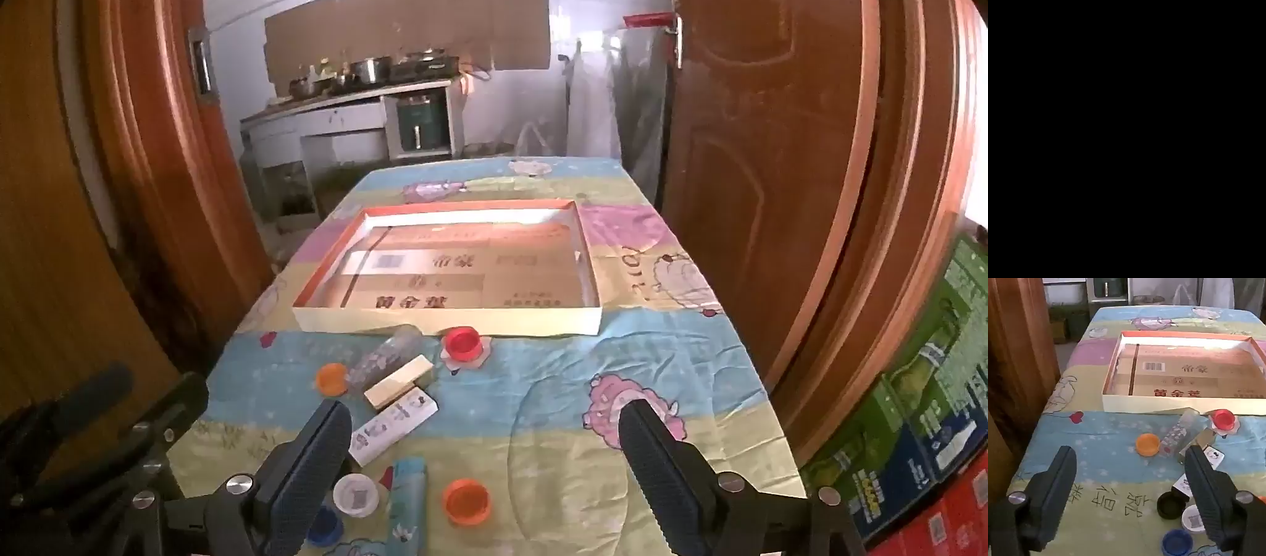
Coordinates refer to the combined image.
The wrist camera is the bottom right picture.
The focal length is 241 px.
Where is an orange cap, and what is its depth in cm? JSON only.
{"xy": [1147, 443], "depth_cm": 29.4}
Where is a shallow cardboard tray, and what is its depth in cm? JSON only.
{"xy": [1196, 406], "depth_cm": 33.5}
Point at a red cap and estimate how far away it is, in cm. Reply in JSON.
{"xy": [1223, 418], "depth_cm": 32.3}
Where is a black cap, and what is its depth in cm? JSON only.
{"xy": [1170, 504], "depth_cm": 22.6}
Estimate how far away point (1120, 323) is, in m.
0.649
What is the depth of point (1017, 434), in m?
0.304
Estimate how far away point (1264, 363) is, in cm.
42.1
